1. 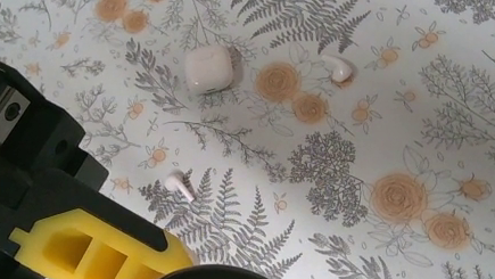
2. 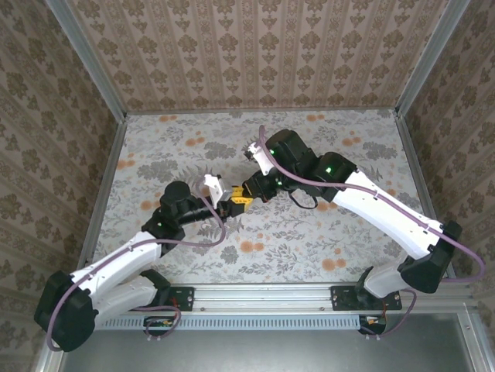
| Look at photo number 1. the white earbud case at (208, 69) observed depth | 41cm. |
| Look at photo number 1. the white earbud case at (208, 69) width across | 5cm. |
